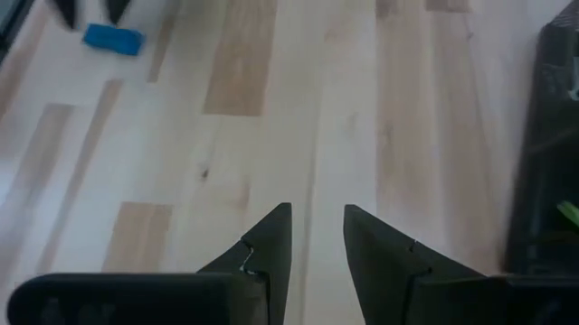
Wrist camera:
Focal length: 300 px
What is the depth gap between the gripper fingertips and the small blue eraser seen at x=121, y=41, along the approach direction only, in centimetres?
17.4

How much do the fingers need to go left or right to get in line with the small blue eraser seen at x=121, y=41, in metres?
left: 0.156

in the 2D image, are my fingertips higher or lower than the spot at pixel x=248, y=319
higher

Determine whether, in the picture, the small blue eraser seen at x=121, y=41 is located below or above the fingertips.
above

